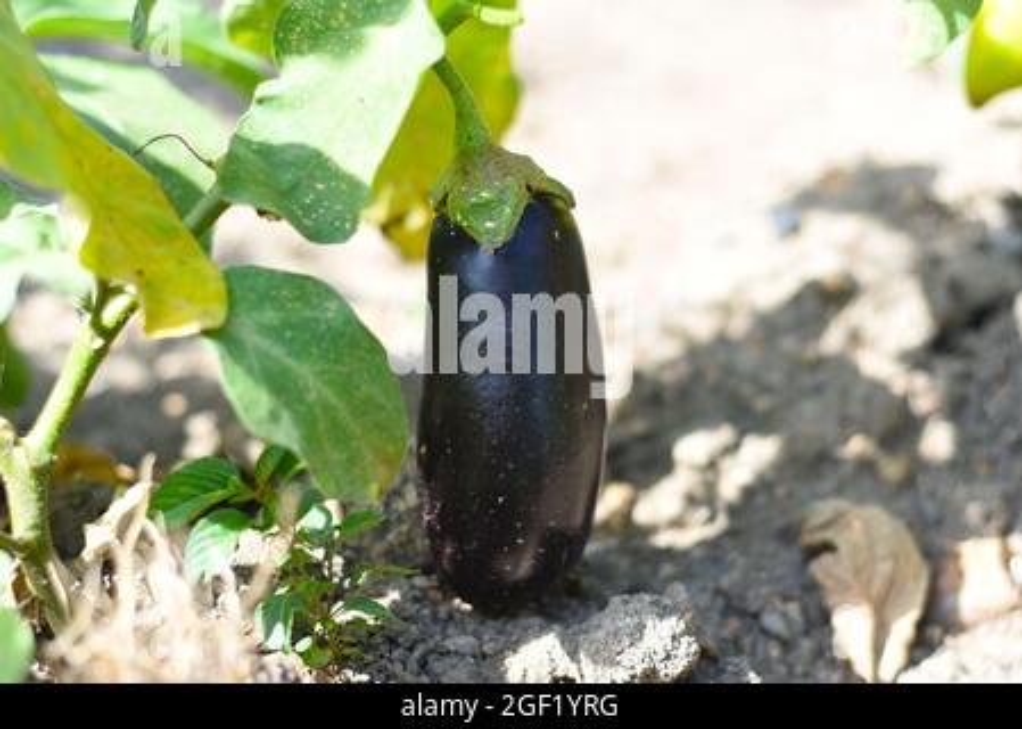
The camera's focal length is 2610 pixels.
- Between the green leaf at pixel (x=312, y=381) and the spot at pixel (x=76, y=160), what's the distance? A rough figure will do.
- 124 mm
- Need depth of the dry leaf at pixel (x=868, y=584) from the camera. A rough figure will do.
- 1202 mm
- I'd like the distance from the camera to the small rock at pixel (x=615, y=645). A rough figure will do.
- 1100 mm
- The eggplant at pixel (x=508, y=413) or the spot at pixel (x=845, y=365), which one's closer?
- the eggplant at pixel (x=508, y=413)
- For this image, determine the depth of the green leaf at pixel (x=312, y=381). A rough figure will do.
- 1014 mm
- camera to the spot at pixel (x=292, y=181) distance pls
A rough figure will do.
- 1021 mm
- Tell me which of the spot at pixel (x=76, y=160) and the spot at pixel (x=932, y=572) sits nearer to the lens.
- the spot at pixel (x=76, y=160)
